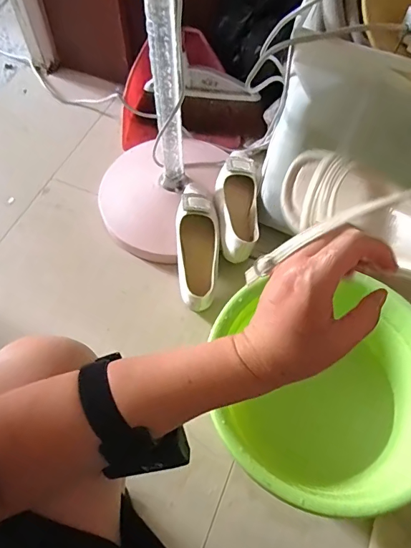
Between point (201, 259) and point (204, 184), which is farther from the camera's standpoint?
point (204, 184)

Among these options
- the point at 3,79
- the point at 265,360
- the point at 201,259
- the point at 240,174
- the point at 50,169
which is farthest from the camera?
the point at 3,79

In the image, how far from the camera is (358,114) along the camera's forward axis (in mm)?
564

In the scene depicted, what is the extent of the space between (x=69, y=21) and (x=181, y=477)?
1.074 m

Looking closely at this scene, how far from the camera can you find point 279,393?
2.709 feet

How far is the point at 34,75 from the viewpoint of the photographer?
1095 millimetres

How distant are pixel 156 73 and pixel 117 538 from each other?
61.8 centimetres

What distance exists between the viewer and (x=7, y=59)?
1178 mm

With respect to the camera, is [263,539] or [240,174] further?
[240,174]

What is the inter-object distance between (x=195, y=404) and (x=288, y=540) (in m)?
0.464

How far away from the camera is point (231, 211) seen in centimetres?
81.2

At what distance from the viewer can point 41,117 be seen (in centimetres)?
104.1

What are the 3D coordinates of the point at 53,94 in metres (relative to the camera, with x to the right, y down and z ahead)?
(-0.399, -0.472, 1.070)

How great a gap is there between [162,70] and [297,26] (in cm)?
22.0

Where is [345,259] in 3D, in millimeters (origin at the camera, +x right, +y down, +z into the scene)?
(90, -9, 261)

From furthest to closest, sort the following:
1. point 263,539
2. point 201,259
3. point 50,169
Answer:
point 50,169 → point 201,259 → point 263,539

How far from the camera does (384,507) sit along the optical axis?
0.499 meters

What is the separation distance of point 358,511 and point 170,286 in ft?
1.651

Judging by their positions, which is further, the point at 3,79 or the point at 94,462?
the point at 3,79

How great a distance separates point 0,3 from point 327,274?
1558 mm

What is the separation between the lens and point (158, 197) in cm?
85.5

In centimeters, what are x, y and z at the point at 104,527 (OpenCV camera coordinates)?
(-8.7, 21.7, 34.9)

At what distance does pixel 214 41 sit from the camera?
1.000 m
